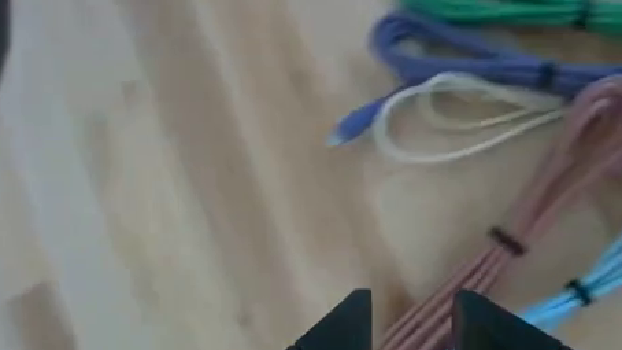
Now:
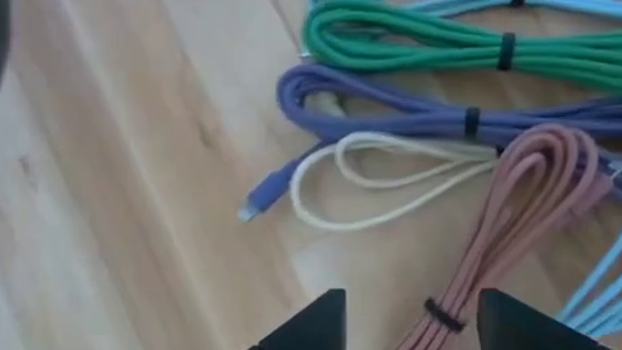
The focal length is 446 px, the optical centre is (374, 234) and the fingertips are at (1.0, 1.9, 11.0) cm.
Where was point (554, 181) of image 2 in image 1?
[616, 131]
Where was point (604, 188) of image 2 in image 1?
out of view
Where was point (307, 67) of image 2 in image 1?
[401, 14]
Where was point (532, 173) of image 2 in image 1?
[598, 122]
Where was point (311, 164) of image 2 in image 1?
[396, 102]
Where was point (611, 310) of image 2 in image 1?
out of view
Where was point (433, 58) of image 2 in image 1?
[518, 13]
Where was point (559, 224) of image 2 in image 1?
[614, 171]
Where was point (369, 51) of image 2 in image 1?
[460, 3]
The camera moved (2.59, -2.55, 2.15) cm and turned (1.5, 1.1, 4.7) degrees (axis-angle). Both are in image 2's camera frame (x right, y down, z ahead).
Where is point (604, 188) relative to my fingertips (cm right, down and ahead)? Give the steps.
Same point in image 1: out of view, so can't triangulate
Depth ≈ 14.3 cm
Right of the camera = (x - centre x) * depth / focal length = (604 - 374) * 14.3 / 446 = 7.4 cm
Down from the camera = (y - centre y) * depth / focal length = (188 - 234) * 14.3 / 446 = -1.5 cm
From the fingertips = (right, down, depth) - fingertips = (7.4, -1.5, 14.3) - (1.0, 1.9, 11.0) = (6.4, -3.4, 3.3) cm
Between the fingers? no
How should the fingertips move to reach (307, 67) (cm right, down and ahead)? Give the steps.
Same point in image 1: (401, 14)
Lens distortion: small
Corrected for the turn = (401, 14) rotated by (-1.5, -1.1, -4.7) degrees = (375, 27)
Shift in x = 375 - 307 = 68 px
Pixels from centre = 375 - 374 = 1 px
Depth = (focal length * move right - pixels from centre * move ahead) / shift = (446 * 2.59 - 1 * 2.15) / 68 = (1155.14 - 2.15) / 68 = 1152.99 / 68 = 17.0 cm
Right of the camera = (x - centre x) * depth / focal length = (307 - 374) * 17.0 / 446 = -2.6 cm
Down from the camera = (y - centre y) * depth / focal length = (67 - 234) * 17.0 / 446 = -6.4 cm
From the fingertips = (right, down, depth) - fingertips = (-2.6, -6.4, 17.0) - (1.0, 1.9, 11.0) = (-3.6, -8.3, 6.0) cm
Between the fingers? no
